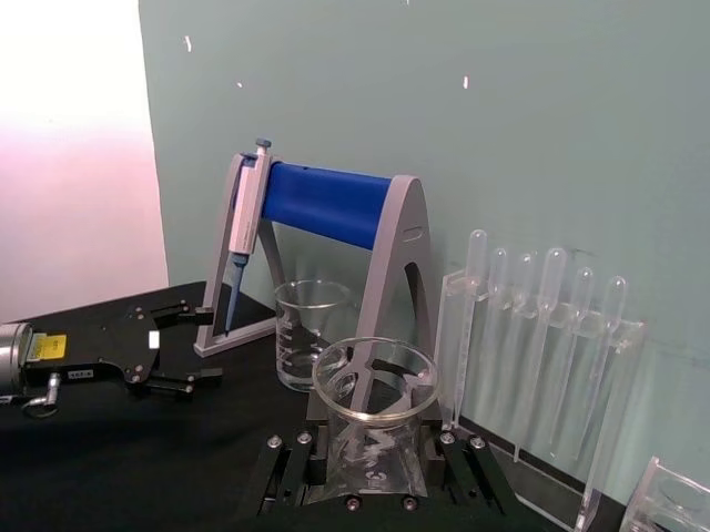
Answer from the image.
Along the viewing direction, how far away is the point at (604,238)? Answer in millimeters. 355 mm.
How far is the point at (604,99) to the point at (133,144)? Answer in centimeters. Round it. 93 cm.
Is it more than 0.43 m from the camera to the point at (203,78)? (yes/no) Yes.
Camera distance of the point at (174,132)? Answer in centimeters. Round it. 90 cm.
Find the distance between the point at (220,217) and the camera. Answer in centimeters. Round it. 55 cm.
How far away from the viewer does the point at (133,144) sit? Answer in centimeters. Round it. 96 cm.
